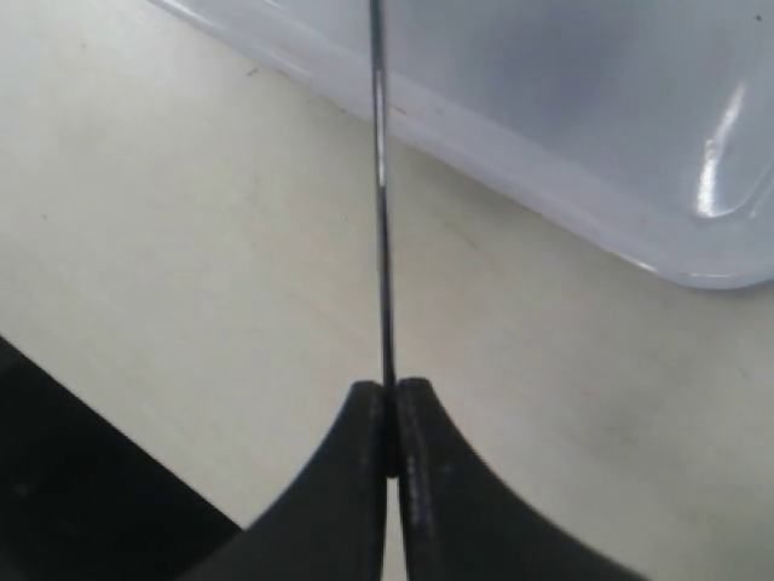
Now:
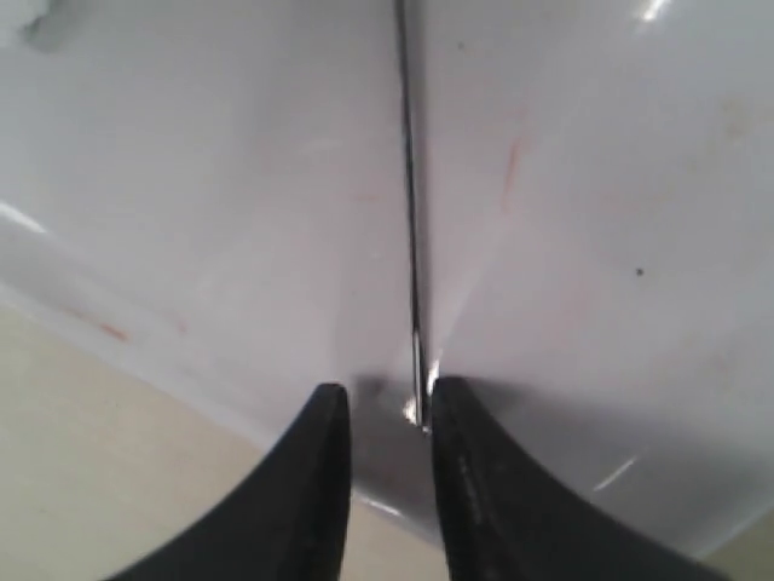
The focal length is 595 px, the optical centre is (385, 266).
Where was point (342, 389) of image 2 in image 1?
on the gripper
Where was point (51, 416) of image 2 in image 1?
[294, 232]
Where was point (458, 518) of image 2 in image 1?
on the gripper
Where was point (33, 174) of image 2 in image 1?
[345, 46]
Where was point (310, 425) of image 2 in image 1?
on the gripper
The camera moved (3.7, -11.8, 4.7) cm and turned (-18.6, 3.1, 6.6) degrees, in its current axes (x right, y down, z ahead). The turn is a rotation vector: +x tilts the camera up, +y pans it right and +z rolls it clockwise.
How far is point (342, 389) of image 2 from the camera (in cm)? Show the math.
Same point in image 1: it moves with the camera, so can't triangulate
Estimated depth: about 11.0 cm
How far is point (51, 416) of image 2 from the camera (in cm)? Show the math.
Same point in image 1: (294, 232)
Lens distortion: small
With the camera's turn undone = (294, 232) rotated by (18.6, -3.1, -6.6) degrees = (237, 40)
Shift in y = 40 - 416 = -376 px
Pixels from centre = 40 - 266 = -226 px
Depth = (focal length * move down - pixels from centre * move ahead) / shift = (595 * (-11.8) - (-226) * 4.7) / (-376) = (-7021 - (-1062.2)) / (-376) = -5958.8 / (-376) = 15.8 cm
